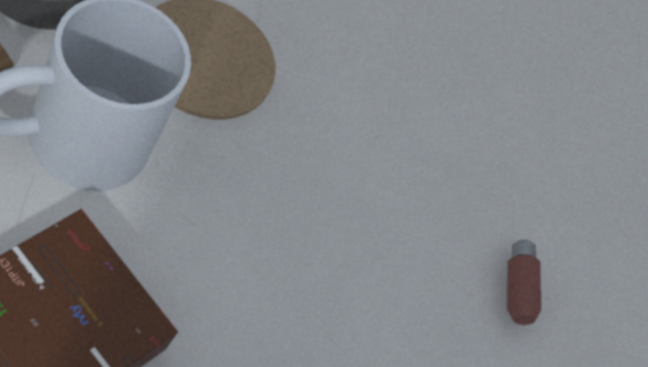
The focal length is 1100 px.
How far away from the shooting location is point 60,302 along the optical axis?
21.18 inches

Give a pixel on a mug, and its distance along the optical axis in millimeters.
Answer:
[111, 66], 615 millimeters

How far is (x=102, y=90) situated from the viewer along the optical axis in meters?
0.634

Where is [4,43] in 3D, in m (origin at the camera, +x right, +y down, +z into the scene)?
(-0.184, -0.081, 0.629)

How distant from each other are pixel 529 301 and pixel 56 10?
0.325m

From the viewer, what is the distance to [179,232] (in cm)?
61.3

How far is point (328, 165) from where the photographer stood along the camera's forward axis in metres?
0.674

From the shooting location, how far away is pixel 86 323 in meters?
0.538

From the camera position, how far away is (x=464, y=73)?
755 millimetres

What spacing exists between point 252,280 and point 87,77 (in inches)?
5.86

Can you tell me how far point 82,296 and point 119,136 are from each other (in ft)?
0.270

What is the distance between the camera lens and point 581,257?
71.5 cm

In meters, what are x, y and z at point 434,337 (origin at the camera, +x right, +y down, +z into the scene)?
(0.065, 0.090, 0.643)

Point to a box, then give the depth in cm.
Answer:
(59, 319), 53.4 cm

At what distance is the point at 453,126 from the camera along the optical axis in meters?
0.728
